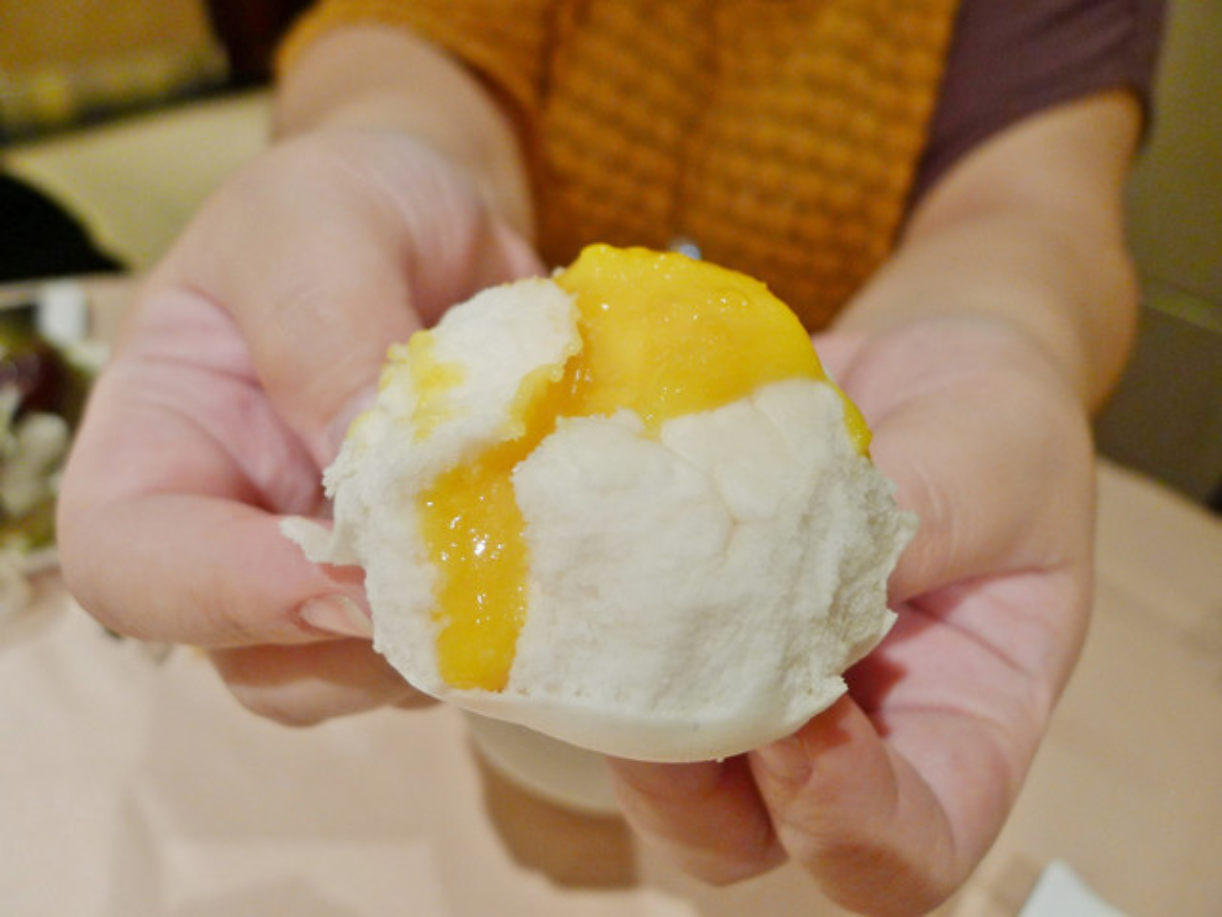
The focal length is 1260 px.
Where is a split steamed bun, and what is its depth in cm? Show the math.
Position in the image: (617, 511)
Opposite edges: (342, 447), (886, 574)
Apparent size = sqrt((886 - 342)^2 + (574 - 447)^2) = 559 px
Physical size ≈ 7.0 cm
Depth = focal length * physical size / apparent size = 1260 * 7.0 / 559 = 15.8 cm
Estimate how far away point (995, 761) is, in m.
0.214
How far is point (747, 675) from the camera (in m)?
0.154
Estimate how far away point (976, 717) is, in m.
0.218
